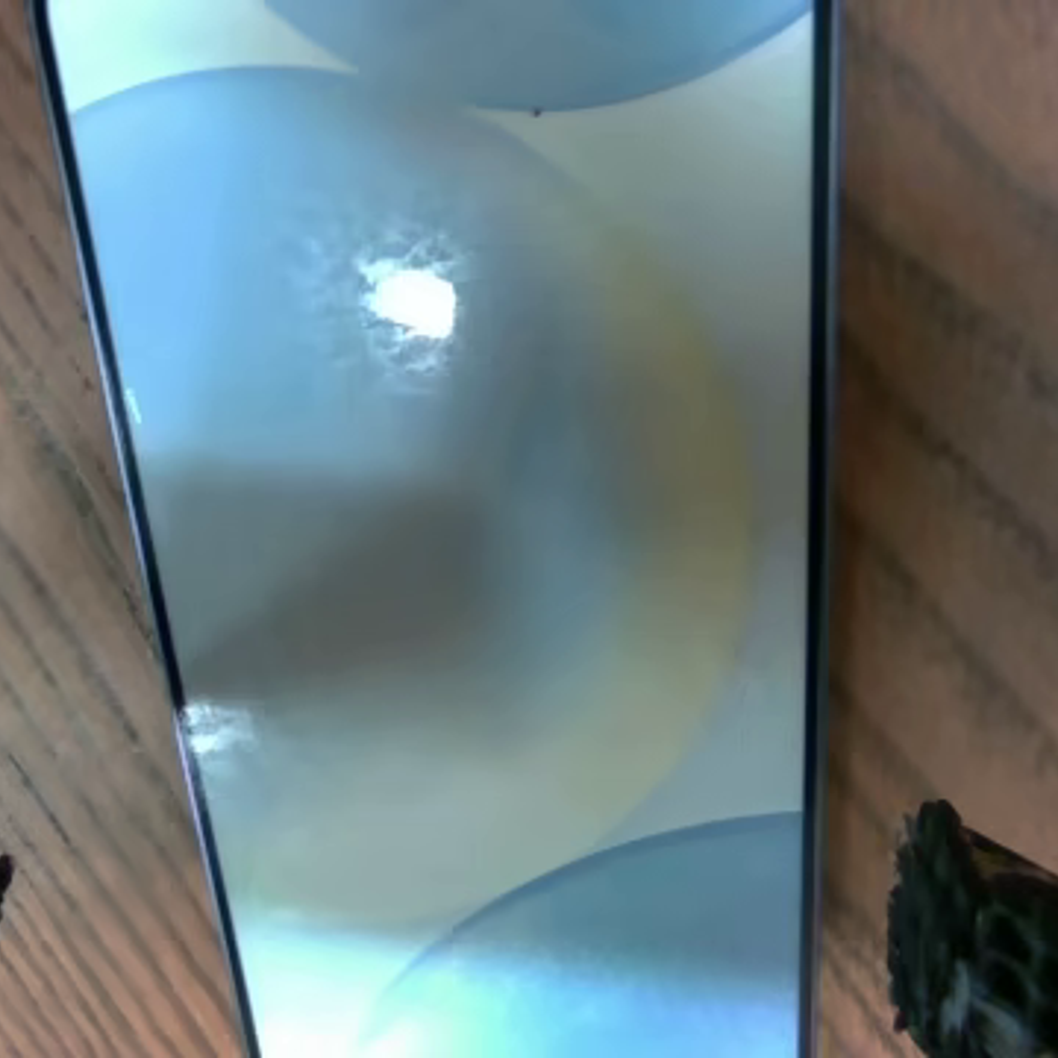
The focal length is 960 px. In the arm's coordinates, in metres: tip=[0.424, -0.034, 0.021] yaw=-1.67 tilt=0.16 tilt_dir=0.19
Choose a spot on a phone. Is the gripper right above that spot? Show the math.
Phone: at (454, 530)
Where the gripper would land: (457, 743)
Gap right in the picture ≈ -0.001 m
Gap up in the picture ≈ 0.027 m
Picture right, in the arm's axes = (cos(yaw), sin(yaw)) = (cos(-1.67), sin(-1.67)) = (-0.099, -0.995)
Picture up, in the arm's axes = (-sin(yaw), cos(yaw)) = (0.995, -0.099)
Move = gap right × picture right + gap up × picture up = -0.001 × (-0.099, -0.995) + 0.027 × (0.995, -0.099) = (0.027, -0.002) m
New position = tip + move = (0.424, -0.034) + (0.027, -0.002) = (0.451, -0.036) m
Length of the move = √(0.027² + (-0.002)²) = 0.027 m
Lined up (within 0.02 m)? 0.027 ≥ 0.02, so no
